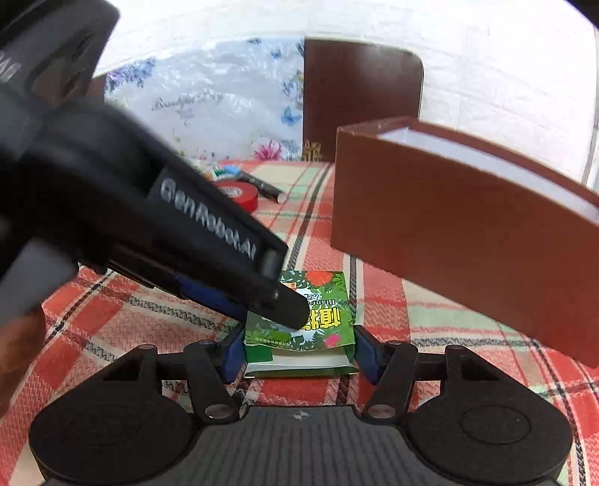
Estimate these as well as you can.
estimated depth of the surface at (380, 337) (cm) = 15.7
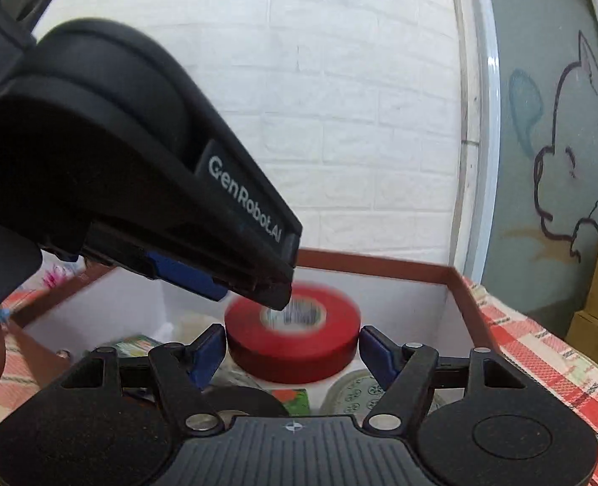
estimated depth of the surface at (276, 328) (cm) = 12.0
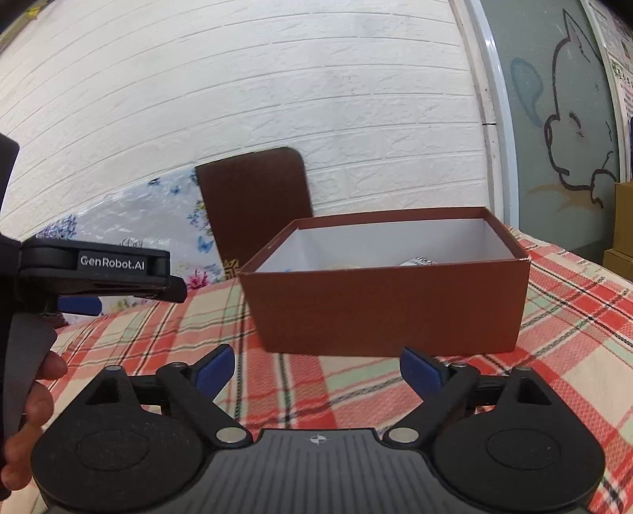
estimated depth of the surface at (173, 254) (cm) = 53.8
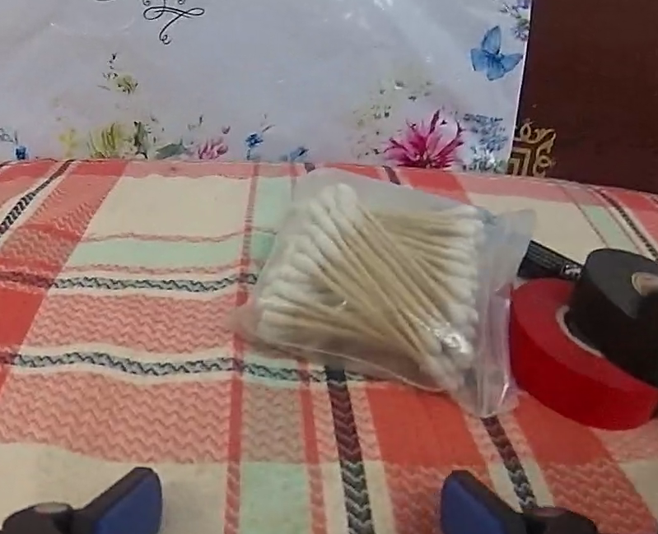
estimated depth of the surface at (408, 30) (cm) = 36.4
